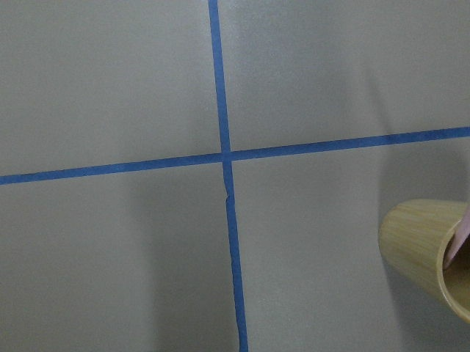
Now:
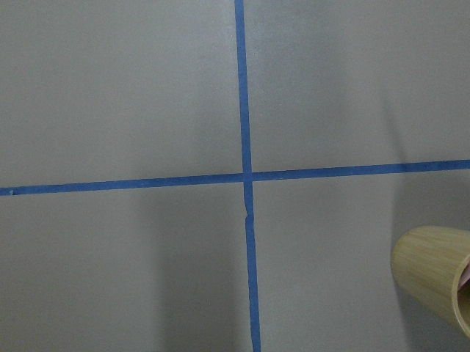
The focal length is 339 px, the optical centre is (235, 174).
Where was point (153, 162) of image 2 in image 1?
[128, 145]
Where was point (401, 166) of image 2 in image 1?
[386, 138]
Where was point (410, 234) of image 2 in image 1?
[398, 208]
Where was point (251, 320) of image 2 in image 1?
[236, 304]
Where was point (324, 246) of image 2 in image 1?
[308, 225]
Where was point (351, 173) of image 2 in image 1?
[334, 147]
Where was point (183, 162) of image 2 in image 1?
[158, 144]
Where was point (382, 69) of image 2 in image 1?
[364, 35]
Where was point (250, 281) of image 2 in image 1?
[233, 264]
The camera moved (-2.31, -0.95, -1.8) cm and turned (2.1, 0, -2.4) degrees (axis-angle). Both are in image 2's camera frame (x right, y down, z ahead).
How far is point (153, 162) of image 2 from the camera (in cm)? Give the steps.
Same point in image 1: (128, 145)
Lens distortion: small
Corrected for the turn = (128, 145) rotated by (-2.1, 0, 2.4) degrees = (129, 153)
Disparity in x = 129 - 153 = -24 px
Pixels from centre = 129 - 235 = -106 px
Depth = (focal length * move right - pixels from centre * move ahead) / disparity = (339 * (-2.31) - (-106) * (-1.8)) / (-24) = (-783.09 - 190.8) / (-24) = -973.89 / (-24) = 40.6 cm
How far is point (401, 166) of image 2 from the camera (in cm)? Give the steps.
Same point in image 1: (386, 138)
Lens distortion: small
Corrected for the turn = (386, 138) rotated by (-2.1, 0, 2.4) degrees = (387, 157)
Disparity in x = 387 - 401 = -14 px
Pixels from centre = 387 - 235 = 152 px
Depth = (focal length * move right - pixels from centre * move ahead) / disparity = (339 * (-2.31) - 152 * (-1.8)) / (-14) = (-783.09 - (-273.6)) / (-14) = -509.49 / (-14) = 36.4 cm
